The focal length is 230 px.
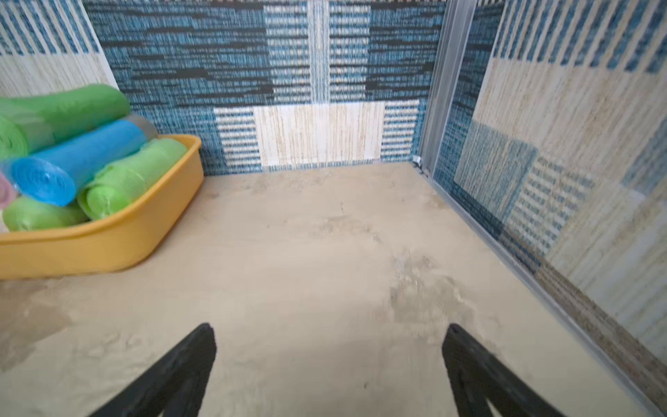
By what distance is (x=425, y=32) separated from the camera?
0.401 m

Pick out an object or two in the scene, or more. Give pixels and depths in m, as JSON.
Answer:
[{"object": "box", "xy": [108, 250], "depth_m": 0.230}]

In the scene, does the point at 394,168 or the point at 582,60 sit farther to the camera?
the point at 394,168

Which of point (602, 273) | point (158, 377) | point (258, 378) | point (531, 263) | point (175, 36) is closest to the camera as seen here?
point (158, 377)

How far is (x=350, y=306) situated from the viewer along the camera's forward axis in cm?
23.7

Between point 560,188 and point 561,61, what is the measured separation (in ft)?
0.412

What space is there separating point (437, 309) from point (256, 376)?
0.176 metres

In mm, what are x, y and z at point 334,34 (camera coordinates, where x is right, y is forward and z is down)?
(8, 387, -266)

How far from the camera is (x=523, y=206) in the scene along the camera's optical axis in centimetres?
30.9

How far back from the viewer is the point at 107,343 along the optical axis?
207 mm

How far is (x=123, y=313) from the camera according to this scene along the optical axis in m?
0.229

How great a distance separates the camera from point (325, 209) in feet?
1.219

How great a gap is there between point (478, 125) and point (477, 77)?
0.067 m

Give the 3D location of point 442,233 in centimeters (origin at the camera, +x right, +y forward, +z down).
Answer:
(15.3, 31.8, 3.4)

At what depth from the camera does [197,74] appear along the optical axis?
1.293 feet

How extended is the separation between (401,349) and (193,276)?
228 mm

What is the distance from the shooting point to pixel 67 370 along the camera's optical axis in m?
0.191

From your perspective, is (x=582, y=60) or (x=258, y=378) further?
(x=582, y=60)
